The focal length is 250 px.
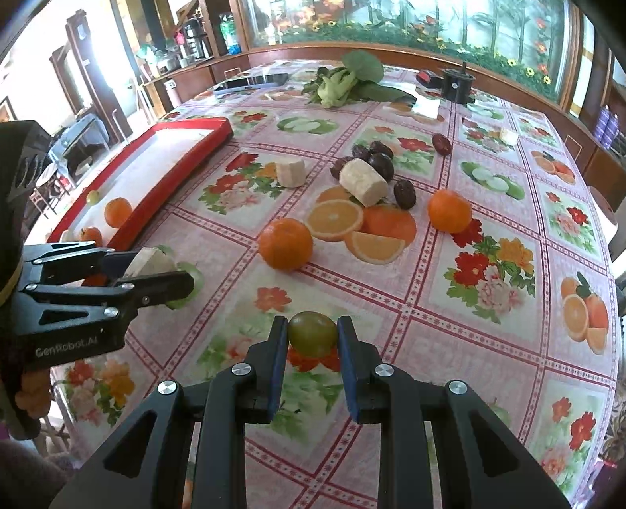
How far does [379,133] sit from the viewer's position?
0.873ft

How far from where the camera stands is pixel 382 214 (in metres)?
0.194

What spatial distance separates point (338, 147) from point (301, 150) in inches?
1.62

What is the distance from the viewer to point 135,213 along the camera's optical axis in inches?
7.50

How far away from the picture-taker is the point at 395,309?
149 mm

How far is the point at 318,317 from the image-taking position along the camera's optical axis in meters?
0.117

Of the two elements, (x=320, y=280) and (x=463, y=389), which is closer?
(x=463, y=389)

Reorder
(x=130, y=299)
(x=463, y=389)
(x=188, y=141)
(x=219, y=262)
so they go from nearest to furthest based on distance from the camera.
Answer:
(x=463, y=389)
(x=130, y=299)
(x=219, y=262)
(x=188, y=141)

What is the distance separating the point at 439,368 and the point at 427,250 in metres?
0.087

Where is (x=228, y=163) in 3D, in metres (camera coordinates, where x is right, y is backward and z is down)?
(-0.099, -0.262, -0.107)

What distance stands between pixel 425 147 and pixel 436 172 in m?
0.049

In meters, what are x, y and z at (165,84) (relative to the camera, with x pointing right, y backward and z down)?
(-0.888, -1.019, -1.045)

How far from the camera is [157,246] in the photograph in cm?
20.1

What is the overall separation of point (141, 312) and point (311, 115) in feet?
1.035

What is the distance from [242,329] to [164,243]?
0.123 meters

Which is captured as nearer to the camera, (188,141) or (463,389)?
(463,389)

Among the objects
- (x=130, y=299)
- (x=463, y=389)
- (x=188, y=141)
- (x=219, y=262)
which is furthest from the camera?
(x=188, y=141)

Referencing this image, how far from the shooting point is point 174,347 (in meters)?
0.144

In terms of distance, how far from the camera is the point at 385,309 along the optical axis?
0.150 m

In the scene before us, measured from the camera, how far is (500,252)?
16.1 centimetres

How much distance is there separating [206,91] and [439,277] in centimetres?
62.9

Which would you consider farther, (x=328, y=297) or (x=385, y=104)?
(x=385, y=104)

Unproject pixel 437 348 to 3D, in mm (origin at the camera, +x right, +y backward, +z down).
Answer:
(78, -131, 58)
